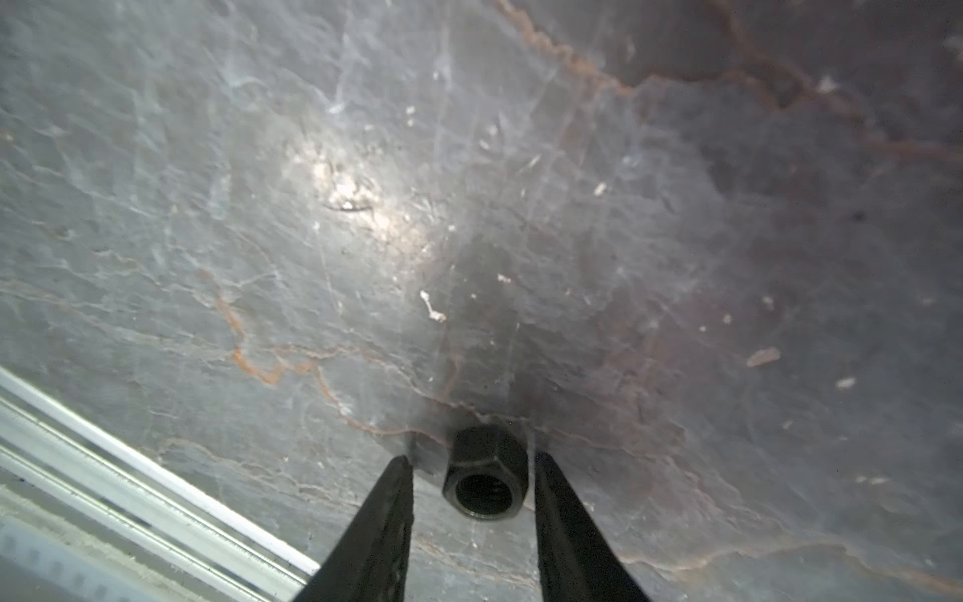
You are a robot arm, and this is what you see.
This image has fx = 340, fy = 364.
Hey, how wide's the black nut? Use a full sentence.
A grasp on the black nut requires a jaw opening of about 20 mm.
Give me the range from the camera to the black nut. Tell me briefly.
The black nut sits 89 mm from the camera.
